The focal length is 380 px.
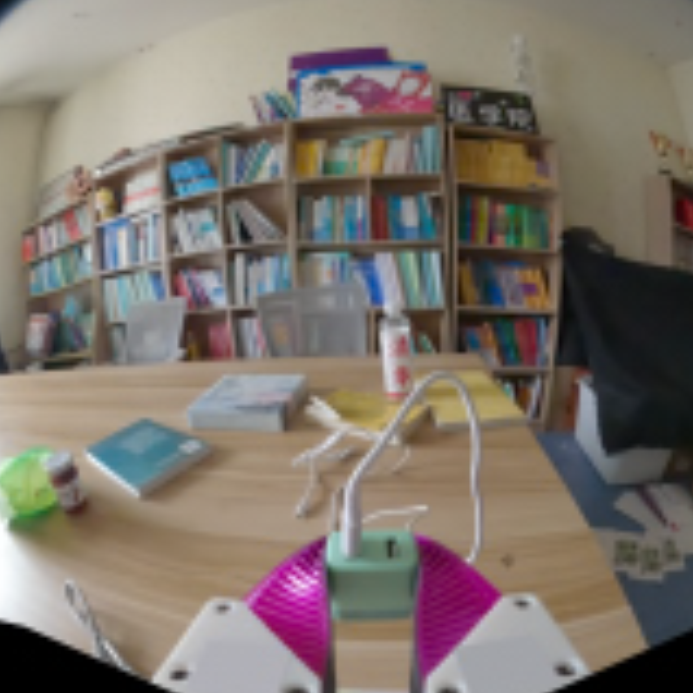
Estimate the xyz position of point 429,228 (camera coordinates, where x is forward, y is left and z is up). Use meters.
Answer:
(1.926, -0.429, 0.632)

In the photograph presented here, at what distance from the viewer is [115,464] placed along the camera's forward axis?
1.866 ft

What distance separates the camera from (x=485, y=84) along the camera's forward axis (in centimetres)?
178.1

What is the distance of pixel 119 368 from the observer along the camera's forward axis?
1.256 m

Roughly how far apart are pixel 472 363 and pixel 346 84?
172.5cm

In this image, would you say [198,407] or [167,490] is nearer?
[167,490]

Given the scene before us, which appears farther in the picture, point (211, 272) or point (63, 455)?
point (211, 272)

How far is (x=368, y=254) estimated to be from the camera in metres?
2.039

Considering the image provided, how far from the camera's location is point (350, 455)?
0.612m

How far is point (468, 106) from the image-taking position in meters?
1.682

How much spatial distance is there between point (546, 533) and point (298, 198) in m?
1.992

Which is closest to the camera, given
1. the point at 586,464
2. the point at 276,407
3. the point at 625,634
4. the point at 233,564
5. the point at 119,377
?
the point at 625,634

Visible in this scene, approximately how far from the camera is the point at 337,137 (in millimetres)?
1944

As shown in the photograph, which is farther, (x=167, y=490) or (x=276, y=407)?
(x=276, y=407)

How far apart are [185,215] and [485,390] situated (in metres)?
1.997

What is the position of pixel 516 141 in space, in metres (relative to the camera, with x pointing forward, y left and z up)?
(1.766, -0.929, 1.192)

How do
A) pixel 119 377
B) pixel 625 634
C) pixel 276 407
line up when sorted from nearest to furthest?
pixel 625 634 → pixel 276 407 → pixel 119 377

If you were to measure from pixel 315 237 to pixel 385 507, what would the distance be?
1.750m

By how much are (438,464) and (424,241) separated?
5.139 feet

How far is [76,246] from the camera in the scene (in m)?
2.196

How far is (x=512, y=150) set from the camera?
1.770 m

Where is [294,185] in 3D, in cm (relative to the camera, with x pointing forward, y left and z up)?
(191.6, 28.4, 87.5)

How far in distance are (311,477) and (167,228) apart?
80.31 inches
